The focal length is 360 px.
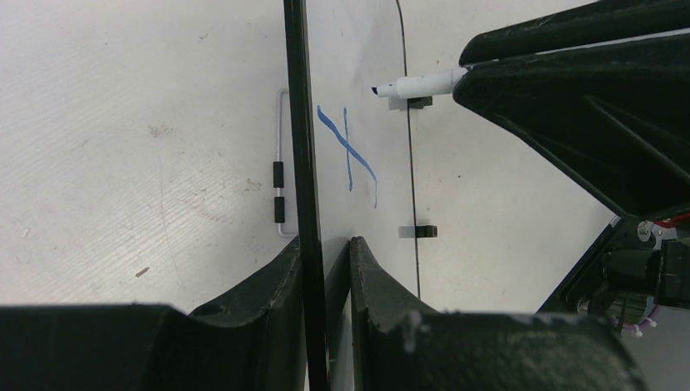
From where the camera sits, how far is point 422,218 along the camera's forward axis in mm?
422

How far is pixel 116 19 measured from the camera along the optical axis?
0.328 metres

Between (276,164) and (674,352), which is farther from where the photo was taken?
(674,352)

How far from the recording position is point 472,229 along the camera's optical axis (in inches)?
17.56

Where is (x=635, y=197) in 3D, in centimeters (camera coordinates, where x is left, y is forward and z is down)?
(-10.1, 12.4, 0.1)

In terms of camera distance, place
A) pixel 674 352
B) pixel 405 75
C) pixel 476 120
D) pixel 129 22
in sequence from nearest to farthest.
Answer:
1. pixel 129 22
2. pixel 405 75
3. pixel 476 120
4. pixel 674 352

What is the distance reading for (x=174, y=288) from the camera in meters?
0.328

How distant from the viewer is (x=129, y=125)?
0.325m

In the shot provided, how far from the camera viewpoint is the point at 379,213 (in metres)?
0.218

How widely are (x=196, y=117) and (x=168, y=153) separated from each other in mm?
43

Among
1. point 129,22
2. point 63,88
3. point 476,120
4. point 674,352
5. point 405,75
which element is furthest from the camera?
point 674,352

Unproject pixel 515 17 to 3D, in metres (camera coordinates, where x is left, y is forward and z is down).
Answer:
(-0.233, 0.494, -0.243)

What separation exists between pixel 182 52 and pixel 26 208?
0.191m

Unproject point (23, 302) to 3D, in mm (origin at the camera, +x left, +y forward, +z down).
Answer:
(263, 289, 87)

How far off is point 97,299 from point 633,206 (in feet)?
1.227

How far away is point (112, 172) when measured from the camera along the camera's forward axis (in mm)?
318

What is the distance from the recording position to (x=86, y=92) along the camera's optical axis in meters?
0.316

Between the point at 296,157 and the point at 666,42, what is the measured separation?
0.104 meters

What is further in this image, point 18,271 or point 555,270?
point 555,270

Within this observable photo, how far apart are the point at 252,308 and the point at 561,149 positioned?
0.377 ft

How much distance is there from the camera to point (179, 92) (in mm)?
342

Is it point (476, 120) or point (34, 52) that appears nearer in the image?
point (34, 52)
